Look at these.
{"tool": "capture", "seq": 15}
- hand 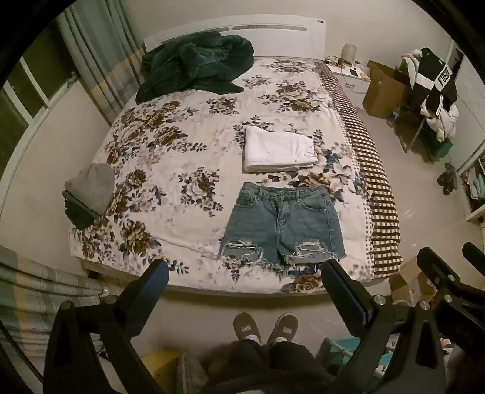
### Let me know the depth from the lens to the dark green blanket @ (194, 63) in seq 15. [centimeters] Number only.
108.0

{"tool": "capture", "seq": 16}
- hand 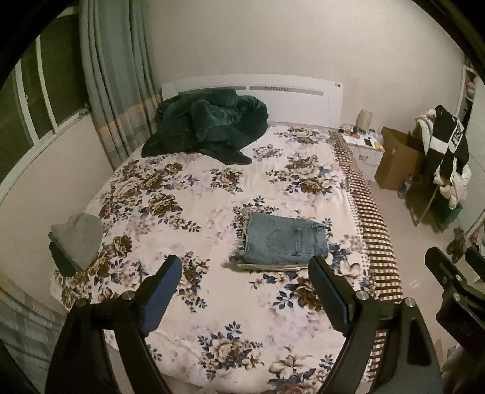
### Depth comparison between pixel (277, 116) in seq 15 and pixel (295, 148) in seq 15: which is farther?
pixel (277, 116) in seq 15

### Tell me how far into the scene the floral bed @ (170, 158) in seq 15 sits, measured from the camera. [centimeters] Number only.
94.4

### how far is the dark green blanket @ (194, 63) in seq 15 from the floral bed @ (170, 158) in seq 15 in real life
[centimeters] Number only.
82.7

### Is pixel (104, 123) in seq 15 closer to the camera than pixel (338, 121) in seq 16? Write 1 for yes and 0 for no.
1

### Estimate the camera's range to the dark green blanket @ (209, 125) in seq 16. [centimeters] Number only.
126.0

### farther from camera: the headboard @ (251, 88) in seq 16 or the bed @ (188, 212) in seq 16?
headboard

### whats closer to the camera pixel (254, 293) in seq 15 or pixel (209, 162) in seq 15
pixel (254, 293) in seq 15

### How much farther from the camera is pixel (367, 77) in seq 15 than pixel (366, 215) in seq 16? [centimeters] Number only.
48.2

